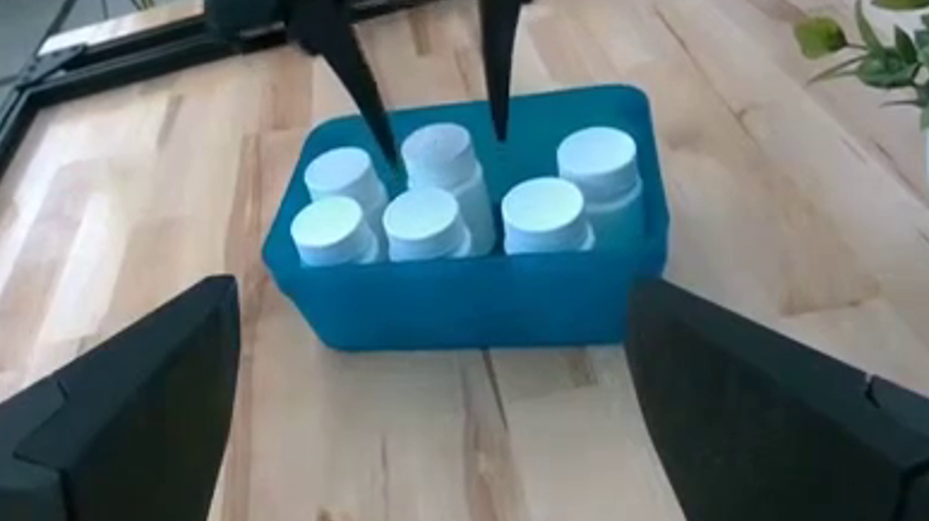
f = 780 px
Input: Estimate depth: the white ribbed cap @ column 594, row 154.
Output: 355 mm.
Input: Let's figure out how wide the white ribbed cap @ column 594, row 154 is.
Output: 34 mm.
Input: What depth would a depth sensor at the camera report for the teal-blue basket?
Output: 347 mm.
